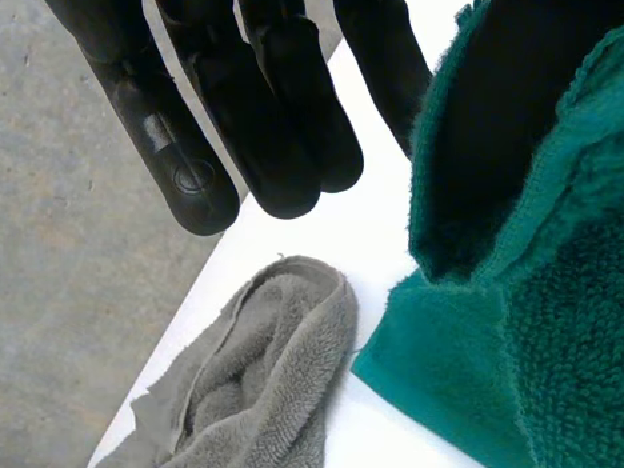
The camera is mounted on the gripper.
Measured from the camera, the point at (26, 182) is 21.2 in away.
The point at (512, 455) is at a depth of 7.7 in.
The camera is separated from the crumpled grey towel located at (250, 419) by 12.1 in.
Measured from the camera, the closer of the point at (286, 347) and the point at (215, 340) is the point at (286, 347).
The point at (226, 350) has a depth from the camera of 14.7 in.
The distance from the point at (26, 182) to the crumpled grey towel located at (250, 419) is 14.8 in.
